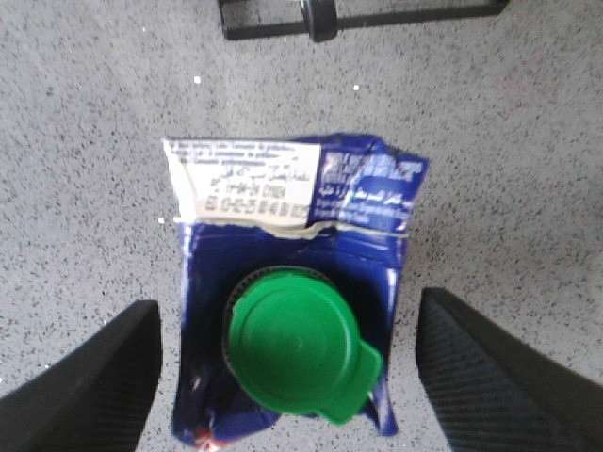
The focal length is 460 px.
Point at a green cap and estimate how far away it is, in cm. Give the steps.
Position in the image: (300, 358)
Edges: (253, 283), (344, 421)
Size in the image = sqrt((344 - 253)^2 + (421 - 283)^2) = 165 px
Actual size: about 3.8 cm
Depth = focal length * actual size / size in the image = 460 * 3.8 / 165 = 10.6 cm
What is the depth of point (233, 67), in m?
0.348
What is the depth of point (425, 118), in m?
0.354
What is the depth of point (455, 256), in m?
0.328
